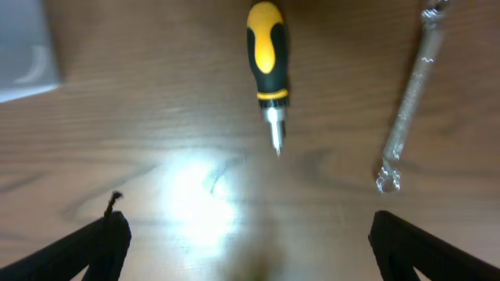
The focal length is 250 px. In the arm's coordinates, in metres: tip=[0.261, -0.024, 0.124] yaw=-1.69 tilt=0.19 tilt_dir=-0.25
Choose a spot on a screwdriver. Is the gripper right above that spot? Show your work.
Screwdriver: at (266, 37)
Spot straight below the gripper: (244, 142)
Offset right in the picture ≈ 0.015 m
Offset up in the picture ≈ 0.083 m
Picture right, in the arm's axes = (cos(yaw), sin(yaw)) = (cos(-1.69), sin(-1.69)) = (-0.119, -0.993)
Picture up, in the arm's axes = (-sin(yaw), cos(yaw)) = (0.993, -0.119)
Move = offset right × picture right + offset up × picture up = 0.015 × (-0.119, -0.993) + 0.083 × (0.993, -0.119) = (0.081, -0.025) m
Goal = tip + move = (0.261, -0.024) + (0.081, -0.025) = (0.342, -0.049) m
Distance to move = √(0.081² + (-0.025)²) = 0.085 m
Lined up (within 0.02 m)? 0.085 ≥ 0.02, so no
